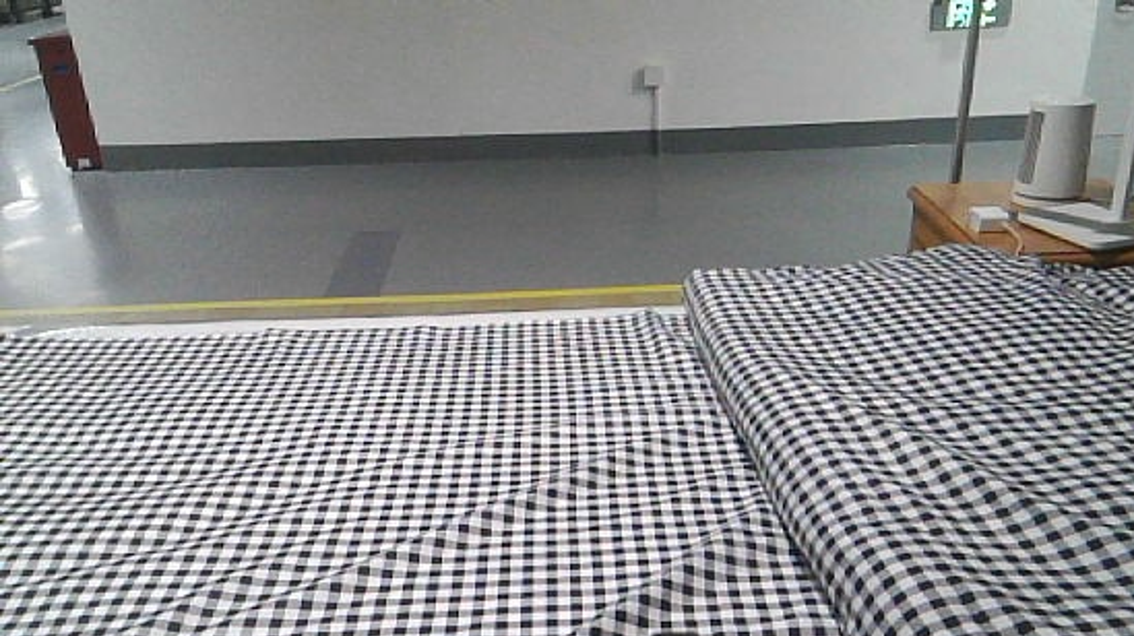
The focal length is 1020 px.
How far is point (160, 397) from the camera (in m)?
1.28
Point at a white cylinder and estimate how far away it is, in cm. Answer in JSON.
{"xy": [1058, 143], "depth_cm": 189.8}
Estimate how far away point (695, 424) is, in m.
1.17
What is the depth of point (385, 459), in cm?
111.7
